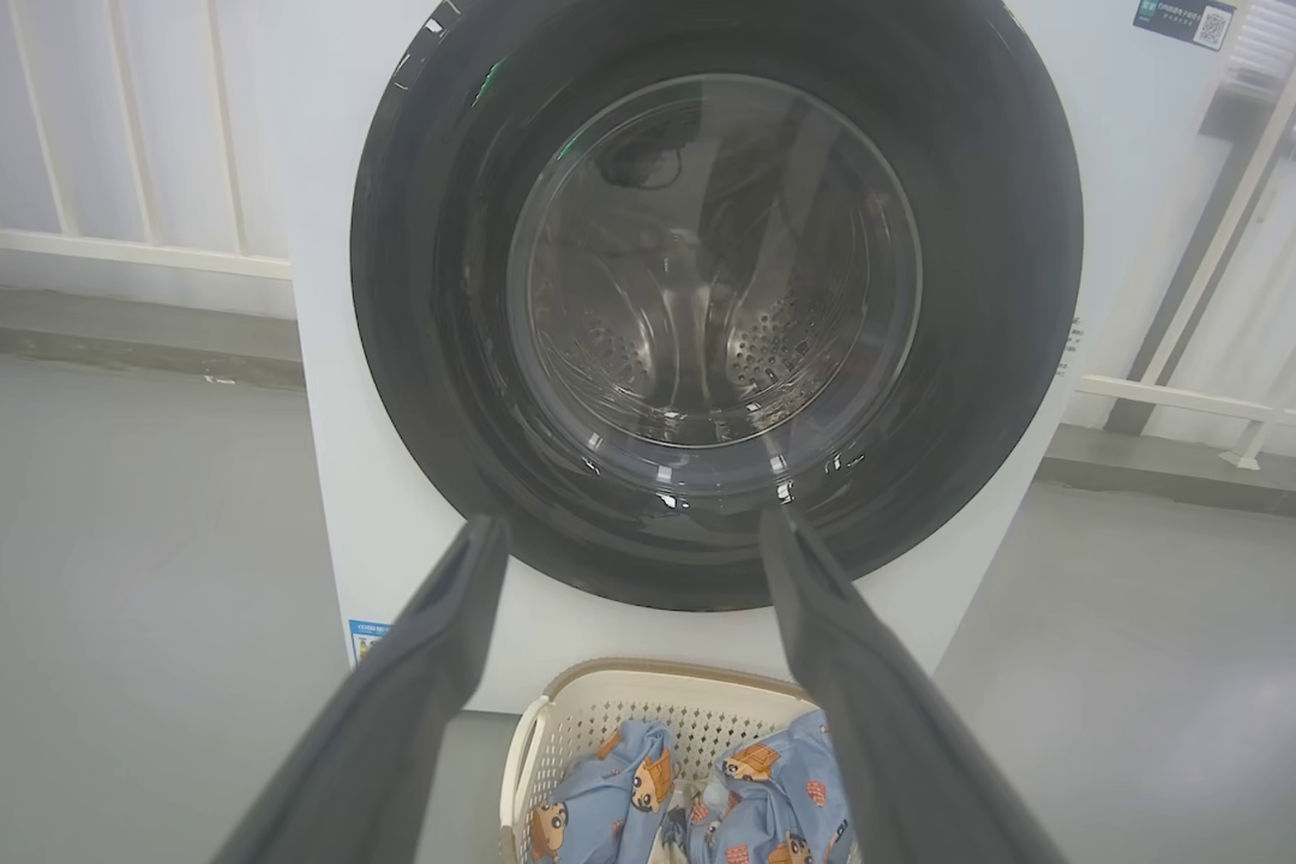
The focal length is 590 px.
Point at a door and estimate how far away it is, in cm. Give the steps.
Location: (1000, 240)
Opposite edges: (354, 305), (1073, 305)
Apparent size = 1073 - 354 = 719 px
True size ≈ 48.7 cm
Depth = focal length × true size / apparent size = 590 × 48.7 / 719 = 40.0 cm
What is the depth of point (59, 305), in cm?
133.3
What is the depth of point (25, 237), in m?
1.212
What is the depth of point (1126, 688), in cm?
83.4
